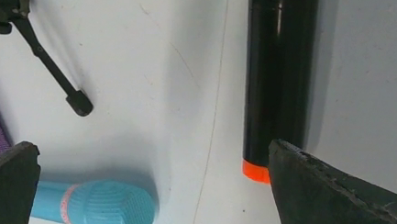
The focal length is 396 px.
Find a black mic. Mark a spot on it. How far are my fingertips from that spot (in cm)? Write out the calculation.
Where the fingertips would meet: pixel (152, 147), depth ≈ 14.9 cm
Black mic: pixel (281, 17), depth ≈ 19.8 cm
Ahead = object depth − fingertip depth = 19.8 − 14.9 = 4.9 cm
Right of the fingertips ≈ 6.4 cm
Down from the fingertips ≈ -5.9 cm
Total distance = √(ahead² + right² + down²) = √(4.9² + 6.4² + (-5.9)²) = 10.0 cm
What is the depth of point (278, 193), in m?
0.140
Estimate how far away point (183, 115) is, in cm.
27.9
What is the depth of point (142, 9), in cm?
28.7
